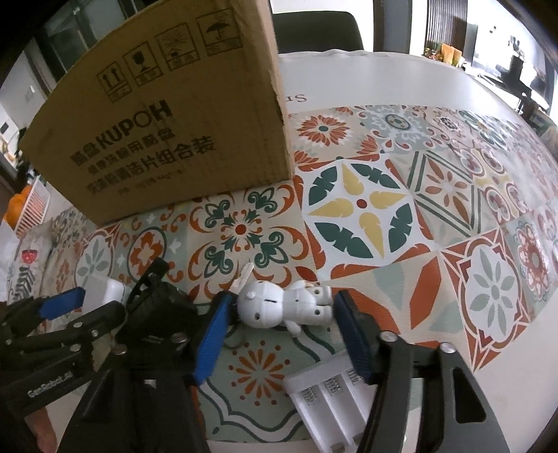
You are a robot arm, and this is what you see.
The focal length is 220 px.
Along the camera's viewing axis, point column 314, row 258 is 5.5 inches out.
Looking at point column 274, row 334 and point column 345, row 319, the one further back is point column 274, row 334.
Seen from the camera, of point column 301, row 295 and point column 105, row 199 the further one is point column 105, row 199.
The distance from the camera to point column 268, row 261 is 5.6 inches.
Point column 145, row 317 appears at a camera distance of 4.2 inches.
